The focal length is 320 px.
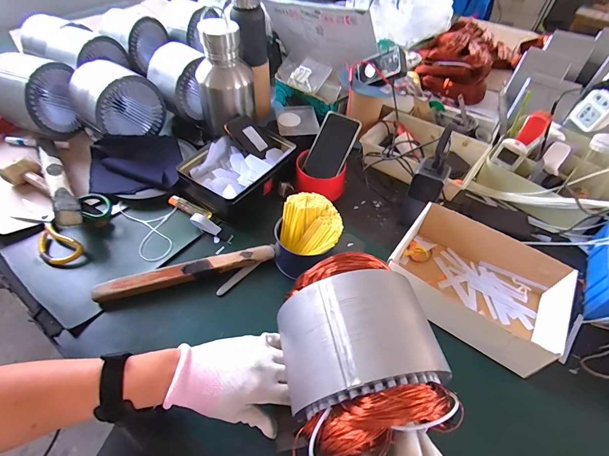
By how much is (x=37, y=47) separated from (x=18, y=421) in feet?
2.75

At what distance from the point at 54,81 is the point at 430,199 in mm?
800

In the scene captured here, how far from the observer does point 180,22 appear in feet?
3.37

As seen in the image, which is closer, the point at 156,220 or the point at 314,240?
the point at 314,240

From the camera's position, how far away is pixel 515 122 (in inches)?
27.75

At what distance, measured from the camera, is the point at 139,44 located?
0.88 m

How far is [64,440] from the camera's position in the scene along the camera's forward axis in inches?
39.89

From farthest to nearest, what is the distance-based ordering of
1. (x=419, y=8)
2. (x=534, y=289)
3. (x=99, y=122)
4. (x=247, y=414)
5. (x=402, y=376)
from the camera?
(x=419, y=8) → (x=99, y=122) → (x=534, y=289) → (x=247, y=414) → (x=402, y=376)

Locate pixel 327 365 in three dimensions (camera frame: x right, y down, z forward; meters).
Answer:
(0.020, 0.117, 0.272)

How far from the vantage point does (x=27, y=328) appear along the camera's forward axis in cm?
117.0

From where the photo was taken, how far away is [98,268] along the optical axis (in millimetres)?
535

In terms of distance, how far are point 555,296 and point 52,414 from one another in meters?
0.68

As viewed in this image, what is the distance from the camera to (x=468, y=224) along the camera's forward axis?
59.2cm

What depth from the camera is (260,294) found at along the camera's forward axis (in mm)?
510

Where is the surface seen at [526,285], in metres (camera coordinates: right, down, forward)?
(0.384, 0.100, 0.556)

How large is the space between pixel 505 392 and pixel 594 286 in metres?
0.25

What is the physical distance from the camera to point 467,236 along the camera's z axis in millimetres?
597

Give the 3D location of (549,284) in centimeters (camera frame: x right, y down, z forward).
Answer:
(40.5, 9.4, 53.2)

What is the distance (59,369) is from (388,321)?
0.33 metres

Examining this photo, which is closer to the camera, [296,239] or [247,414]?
[247,414]

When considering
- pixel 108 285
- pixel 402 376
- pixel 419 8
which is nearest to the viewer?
pixel 402 376

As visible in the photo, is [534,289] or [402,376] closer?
[402,376]

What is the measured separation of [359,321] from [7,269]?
22.89 inches
